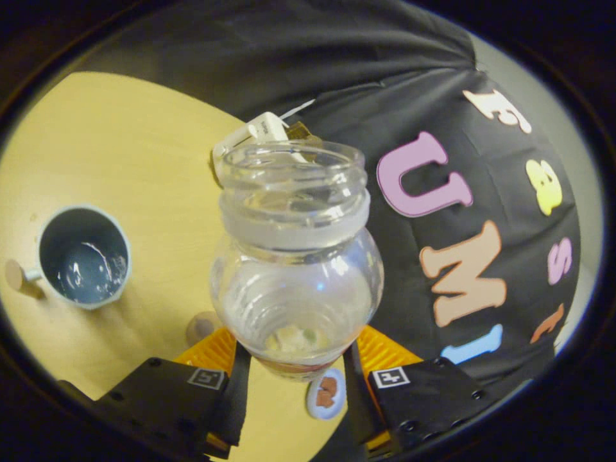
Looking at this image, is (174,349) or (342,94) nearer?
(174,349)

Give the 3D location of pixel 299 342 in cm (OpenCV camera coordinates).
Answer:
(-0.3, 4.7, 6.8)

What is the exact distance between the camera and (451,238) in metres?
0.56

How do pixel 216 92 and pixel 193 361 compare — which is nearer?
pixel 193 361

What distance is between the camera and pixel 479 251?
1.673 feet

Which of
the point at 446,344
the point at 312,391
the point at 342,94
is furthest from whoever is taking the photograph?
the point at 342,94

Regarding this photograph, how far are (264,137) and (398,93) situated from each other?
0.69m

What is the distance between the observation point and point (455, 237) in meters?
0.55

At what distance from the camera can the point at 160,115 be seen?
313 mm

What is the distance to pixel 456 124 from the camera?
529mm

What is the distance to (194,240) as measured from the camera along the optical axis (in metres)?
0.30

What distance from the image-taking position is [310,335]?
0.223 ft

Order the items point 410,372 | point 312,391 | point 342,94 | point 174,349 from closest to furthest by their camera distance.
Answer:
point 410,372, point 174,349, point 312,391, point 342,94

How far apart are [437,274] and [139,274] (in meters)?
0.74

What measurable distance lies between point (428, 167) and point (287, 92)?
2.057 ft

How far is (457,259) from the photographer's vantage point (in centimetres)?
54.2

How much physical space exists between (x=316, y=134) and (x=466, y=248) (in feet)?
2.37

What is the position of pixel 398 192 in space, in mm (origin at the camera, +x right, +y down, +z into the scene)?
(297, -145, 635)

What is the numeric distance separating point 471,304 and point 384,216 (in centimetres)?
47.2

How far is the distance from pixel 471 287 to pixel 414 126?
2.191ft

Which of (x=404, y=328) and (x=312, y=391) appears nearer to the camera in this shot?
(x=312, y=391)

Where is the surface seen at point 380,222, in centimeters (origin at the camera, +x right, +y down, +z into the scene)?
(23.7, -3.1, 65.7)

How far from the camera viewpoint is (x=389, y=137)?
0.65m
